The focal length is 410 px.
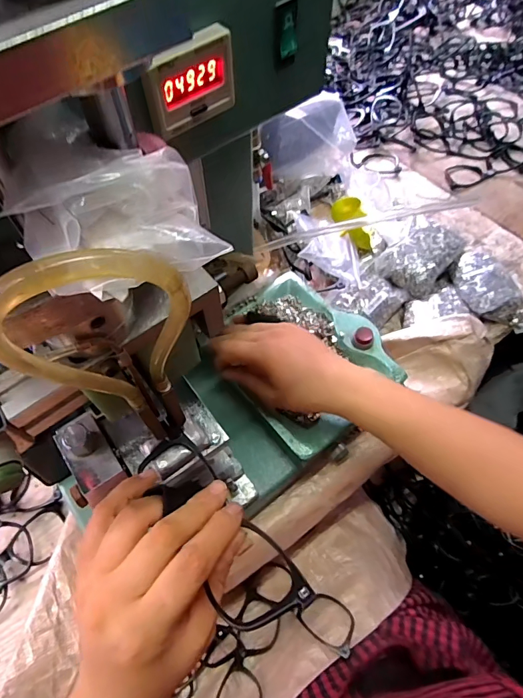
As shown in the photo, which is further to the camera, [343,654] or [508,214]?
[508,214]

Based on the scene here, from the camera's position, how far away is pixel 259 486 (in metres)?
0.411

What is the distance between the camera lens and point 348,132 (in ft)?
2.070

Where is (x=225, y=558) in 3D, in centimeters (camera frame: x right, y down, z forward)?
(-2.2, 12.2, 23.3)

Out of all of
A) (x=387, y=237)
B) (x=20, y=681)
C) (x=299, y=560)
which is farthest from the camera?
(x=387, y=237)

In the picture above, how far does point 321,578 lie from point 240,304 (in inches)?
13.80

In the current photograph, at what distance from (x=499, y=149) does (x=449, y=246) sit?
293 mm

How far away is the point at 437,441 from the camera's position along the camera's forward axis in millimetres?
348

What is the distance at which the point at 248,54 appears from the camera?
0.224 m

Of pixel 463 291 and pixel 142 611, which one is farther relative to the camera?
pixel 463 291

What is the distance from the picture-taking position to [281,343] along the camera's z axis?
375 millimetres

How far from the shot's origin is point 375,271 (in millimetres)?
572

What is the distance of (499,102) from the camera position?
2.640 feet

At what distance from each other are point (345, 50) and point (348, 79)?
0.146 m

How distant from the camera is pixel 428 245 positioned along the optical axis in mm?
567

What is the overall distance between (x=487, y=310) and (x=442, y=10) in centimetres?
77.8

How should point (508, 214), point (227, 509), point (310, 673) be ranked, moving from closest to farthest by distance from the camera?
point (227, 509), point (310, 673), point (508, 214)

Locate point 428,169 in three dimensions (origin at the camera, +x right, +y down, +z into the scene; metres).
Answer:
(0.278, -0.300, 0.722)

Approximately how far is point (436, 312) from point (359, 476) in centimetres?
23.3

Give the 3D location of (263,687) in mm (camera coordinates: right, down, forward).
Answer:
(1, 362, 428)

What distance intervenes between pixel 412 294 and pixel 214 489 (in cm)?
41.3

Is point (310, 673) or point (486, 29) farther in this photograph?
point (486, 29)

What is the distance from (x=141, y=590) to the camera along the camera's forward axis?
0.661 feet
